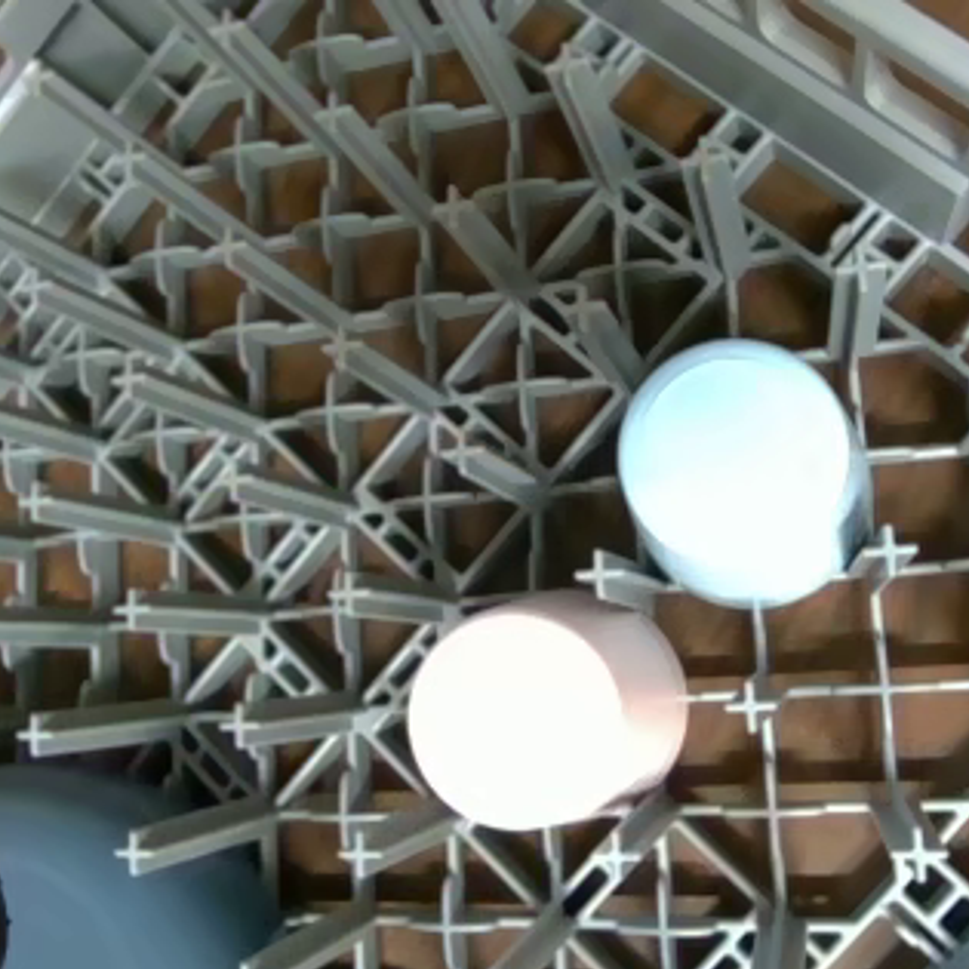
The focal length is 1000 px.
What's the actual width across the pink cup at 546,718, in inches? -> Around 3.2 inches, I'd say.
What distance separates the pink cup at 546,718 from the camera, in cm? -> Around 26.0 centimeters.
